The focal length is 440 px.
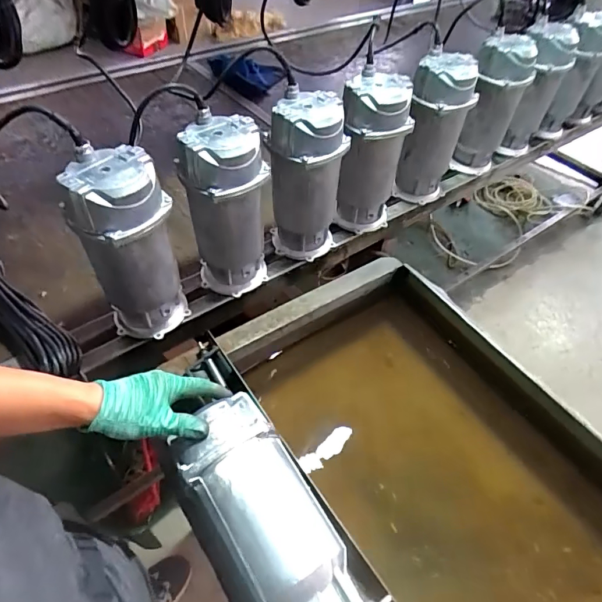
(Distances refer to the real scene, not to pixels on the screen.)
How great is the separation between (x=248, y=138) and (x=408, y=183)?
1.680 ft

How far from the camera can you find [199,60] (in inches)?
60.41

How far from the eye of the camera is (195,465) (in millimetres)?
505

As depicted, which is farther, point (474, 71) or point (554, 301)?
point (554, 301)

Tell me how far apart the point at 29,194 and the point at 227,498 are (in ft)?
3.325

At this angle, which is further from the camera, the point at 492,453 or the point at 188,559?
the point at 188,559

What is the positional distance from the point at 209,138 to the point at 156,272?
21.5cm

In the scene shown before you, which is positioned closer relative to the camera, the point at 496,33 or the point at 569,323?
the point at 496,33

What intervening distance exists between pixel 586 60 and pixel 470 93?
448 millimetres

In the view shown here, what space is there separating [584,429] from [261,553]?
22.87 inches

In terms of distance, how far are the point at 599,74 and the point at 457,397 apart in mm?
1003

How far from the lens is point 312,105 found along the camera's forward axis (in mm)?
735

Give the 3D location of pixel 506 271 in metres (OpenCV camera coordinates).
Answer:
(0.961, -0.140, 2.037)

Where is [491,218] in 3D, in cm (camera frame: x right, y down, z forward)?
(102.9, -44.9, 236.2)

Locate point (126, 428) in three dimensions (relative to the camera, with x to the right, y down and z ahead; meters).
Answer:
(-0.193, 0.142, 0.484)

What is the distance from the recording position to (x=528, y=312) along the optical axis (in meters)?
1.922

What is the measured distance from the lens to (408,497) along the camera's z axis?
2.591 feet

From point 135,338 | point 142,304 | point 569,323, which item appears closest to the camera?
point 142,304

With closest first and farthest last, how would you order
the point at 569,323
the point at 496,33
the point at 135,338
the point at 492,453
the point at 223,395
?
the point at 223,395
the point at 135,338
the point at 492,453
the point at 496,33
the point at 569,323

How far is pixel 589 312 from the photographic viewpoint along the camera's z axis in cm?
194.0

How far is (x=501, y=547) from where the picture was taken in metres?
0.739

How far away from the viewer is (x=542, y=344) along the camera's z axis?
181.3 centimetres

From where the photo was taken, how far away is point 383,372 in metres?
0.886
